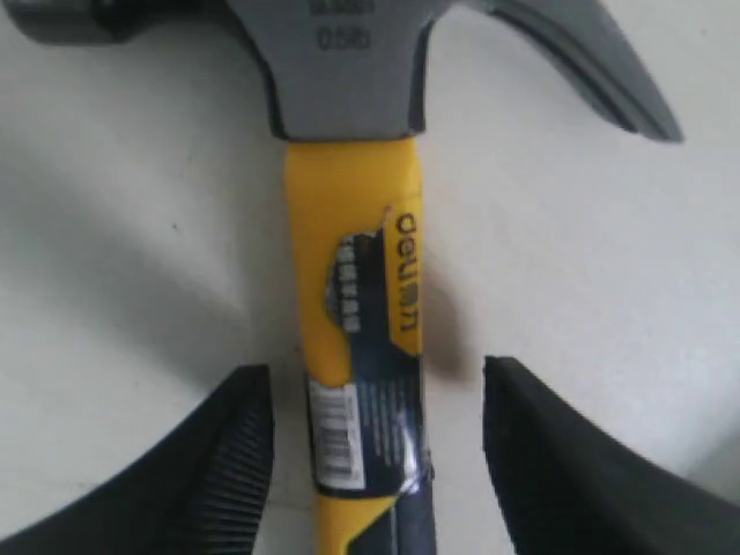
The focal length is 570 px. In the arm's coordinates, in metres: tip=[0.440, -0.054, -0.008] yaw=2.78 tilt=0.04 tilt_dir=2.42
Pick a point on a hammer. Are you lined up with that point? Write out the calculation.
Hammer: at (342, 63)
Where the gripper would land: (375, 403)
Gap right in the image ≈ -0.006 m
Gap up in the image ≈ 0.068 m
Image right, in the arm's axes = (cos(yaw), sin(yaw)) = (cos(2.78), sin(2.78)) = (-0.935, 0.354)
Image up, in the arm's axes = (-sin(yaw), cos(yaw)) = (-0.354, -0.935)
Move = gap right × image right + gap up × image up = -0.006 × (-0.935, 0.354) + 0.068 × (-0.354, -0.935) = (-0.018, -0.066) m
New position = tip + move = (0.440, -0.054) + (-0.018, -0.066) = (0.422, -0.120) m
Distance to move = √((-0.018)² + (-0.066)²) = 0.068 m
Lined up (within 0.02 m)? 0.068 ≥ 0.02, so no
